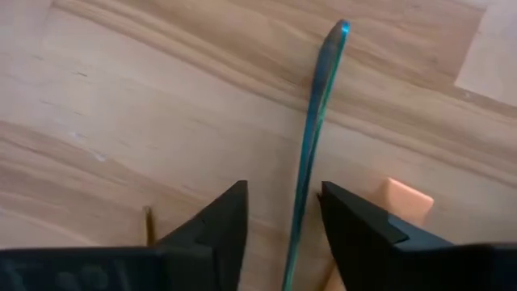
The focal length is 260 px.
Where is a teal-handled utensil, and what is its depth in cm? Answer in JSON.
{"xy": [313, 128], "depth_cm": 10.8}
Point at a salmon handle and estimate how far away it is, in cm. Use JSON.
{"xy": [408, 198], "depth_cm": 10.7}
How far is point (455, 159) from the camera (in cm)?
10.8
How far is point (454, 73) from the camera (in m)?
0.107
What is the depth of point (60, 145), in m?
0.114
